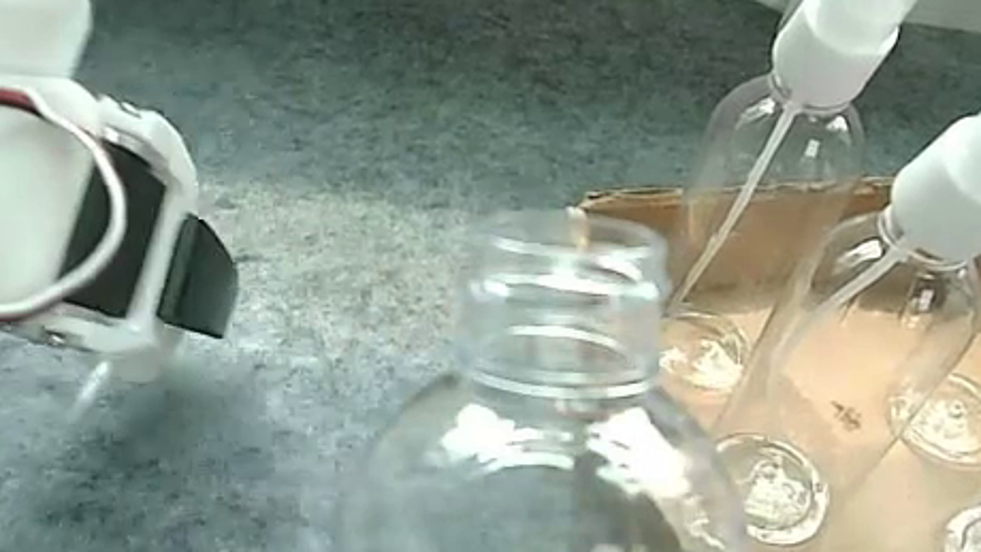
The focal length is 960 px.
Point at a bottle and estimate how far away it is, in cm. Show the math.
Location: (785, 128)
Opposite edges: (718, 109), (856, 181)
Apparent size = sqrt((856 - 718)^2 + (181 - 109)^2) = 156 px
True size: about 3.9 cm
Depth = focal length * true size / apparent size = 960 * 3.9 / 156 = 24.0 cm
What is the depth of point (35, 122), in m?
0.178
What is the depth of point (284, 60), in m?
0.376
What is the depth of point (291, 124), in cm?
35.4
